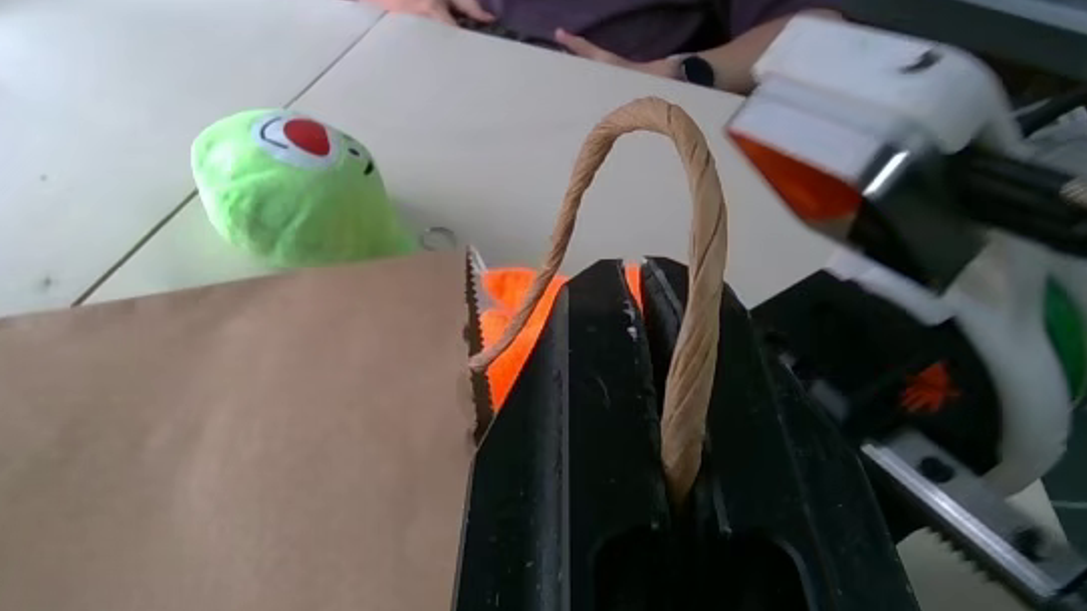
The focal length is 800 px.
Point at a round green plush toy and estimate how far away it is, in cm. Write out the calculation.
Pixel: (292, 189)
Edges: (202, 197), (378, 177)
Size in the image = sqrt((378 - 202)^2 + (197 - 177)^2) = 177 px
Real size: about 7.2 cm
Distance = focal length * real size / size in the image = 800 * 7.2 / 177 = 32.5 cm
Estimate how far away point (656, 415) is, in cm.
6.5
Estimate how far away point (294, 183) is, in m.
0.318
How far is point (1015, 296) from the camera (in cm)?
16.9
